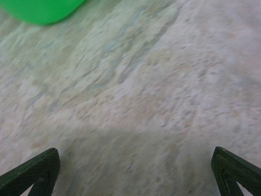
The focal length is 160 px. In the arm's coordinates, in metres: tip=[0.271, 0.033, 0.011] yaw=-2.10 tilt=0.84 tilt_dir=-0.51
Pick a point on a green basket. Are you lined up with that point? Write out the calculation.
Green basket: pixel (41, 10)
Where the gripper would land if lowered vertically: (135, 156)
Gap right in the picture ≈ -0.070 m
Gap up in the picture ≈ 0.102 m
Picture right, in the arm's axes = (cos(yaw), sin(yaw)) = (cos(-2.10), sin(-2.10)) = (-0.505, -0.863)
Picture up, in the arm's axes = (-sin(yaw), cos(yaw)) = (0.863, -0.505)
Move = gap right × picture right + gap up × picture up = -0.070 × (-0.505, -0.863) + 0.102 × (0.863, -0.505) = (0.123, 0.009) m
Goal = tip + move = (0.271, 0.033) + (0.123, 0.009) = (0.394, 0.042) m
Distance to move = √(0.123² + 0.009²) = 0.123 m
Lined up (within 0.02 m)? 0.123 ≥ 0.02, so no
